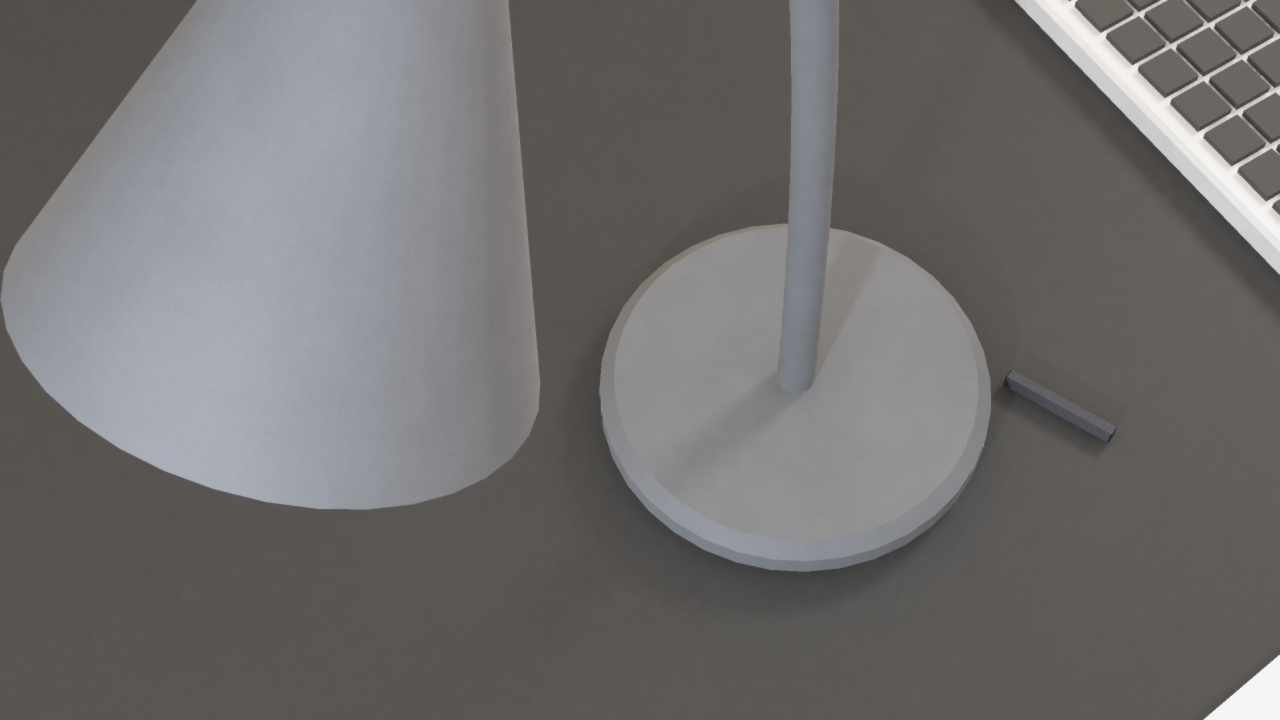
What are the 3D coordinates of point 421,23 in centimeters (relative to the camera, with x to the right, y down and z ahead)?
(-3.7, -5.7, 36.3)

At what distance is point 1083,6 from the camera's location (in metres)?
0.829

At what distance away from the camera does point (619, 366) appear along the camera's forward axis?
0.744 metres

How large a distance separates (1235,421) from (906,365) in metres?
0.119

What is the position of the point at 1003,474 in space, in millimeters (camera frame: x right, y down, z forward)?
(126, 40, 742)

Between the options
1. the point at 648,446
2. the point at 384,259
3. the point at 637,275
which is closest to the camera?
the point at 384,259

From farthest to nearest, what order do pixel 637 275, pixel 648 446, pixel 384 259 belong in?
pixel 637 275 → pixel 648 446 → pixel 384 259

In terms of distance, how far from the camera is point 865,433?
2.396 feet

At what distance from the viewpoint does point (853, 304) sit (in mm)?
757

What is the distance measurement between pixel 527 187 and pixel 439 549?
0.153 m

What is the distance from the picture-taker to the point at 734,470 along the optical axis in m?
0.723

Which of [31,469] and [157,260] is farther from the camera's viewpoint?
[31,469]

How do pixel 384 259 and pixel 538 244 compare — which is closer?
pixel 384 259

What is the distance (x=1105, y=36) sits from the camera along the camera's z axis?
2.706 feet

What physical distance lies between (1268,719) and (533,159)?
333 millimetres

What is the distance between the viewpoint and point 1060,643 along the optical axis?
2.327 ft

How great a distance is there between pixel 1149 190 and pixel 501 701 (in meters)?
0.312

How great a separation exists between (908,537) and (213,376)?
387 mm

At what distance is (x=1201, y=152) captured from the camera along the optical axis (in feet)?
2.611

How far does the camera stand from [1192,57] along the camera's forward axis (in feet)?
2.676

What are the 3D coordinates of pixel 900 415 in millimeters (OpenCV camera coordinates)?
(89, 19, 734)

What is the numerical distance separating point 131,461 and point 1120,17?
1.336ft

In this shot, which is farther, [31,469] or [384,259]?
[31,469]
